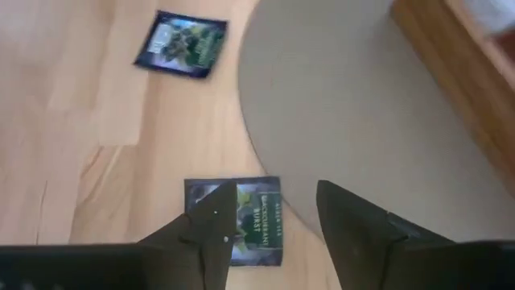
**Question:** If I want the fingers aimed exactly at the dark tea packet near (179,51), how do I shift them without going forward (millimeters)? Reply in plain English.
**Answer:** Needs 83 mm to the left and 53 mm up to point at the dark tea packet near (179,51).

**Question:** How far ahead of the fingertips, along the gripper's axis, is the dark tea packet near (179,51) (millimeters)? Tell me briefly.
**Answer:** Around 166 mm forward.

